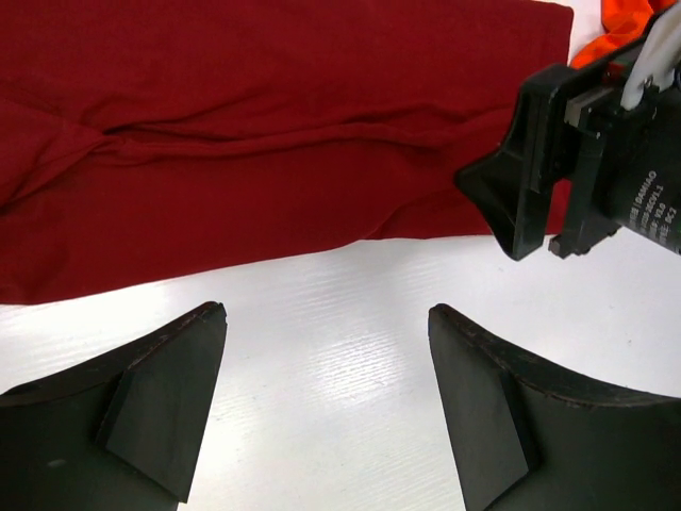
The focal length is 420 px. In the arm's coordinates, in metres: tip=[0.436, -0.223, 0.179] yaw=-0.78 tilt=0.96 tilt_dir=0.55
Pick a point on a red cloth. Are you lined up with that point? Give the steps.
Red cloth: at (183, 137)
Going straight down, the gripper lands at: (265, 291)
Offset right in the image ≈ -0.057 m
Offset up in the image ≈ 0.107 m
Image right, in the arm's axes = (cos(yaw), sin(yaw)) = (cos(-0.78), sin(-0.78)) = (0.711, -0.703)
Image up, in the arm's axes = (-sin(yaw), cos(yaw)) = (0.703, 0.711)
Move = offset right · image right + offset up · image up = -0.057 · (0.711, -0.703) + 0.107 · (0.703, 0.711) = (0.035, 0.116) m
New position = tip + move = (0.436, -0.223) + (0.035, 0.116) = (0.471, -0.107) m
Length of the move = √(0.035² + 0.116²) = 0.121 m
Lined up (within 0.02 m)? 0.121 ≥ 0.02, so no
